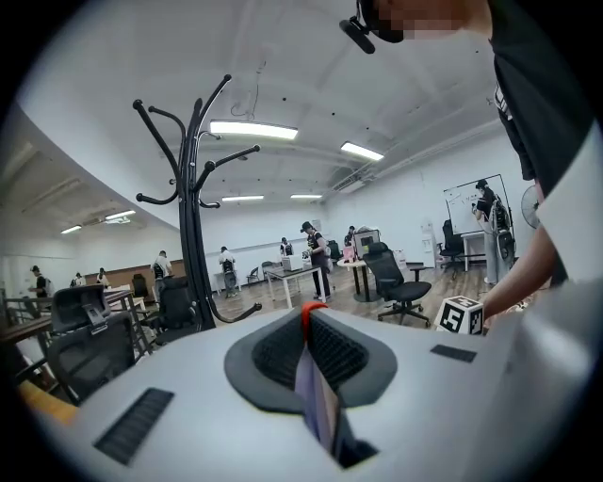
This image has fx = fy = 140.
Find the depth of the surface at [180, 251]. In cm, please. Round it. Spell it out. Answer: three hundred eighty-four centimetres
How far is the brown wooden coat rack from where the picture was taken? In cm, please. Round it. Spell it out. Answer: not in view
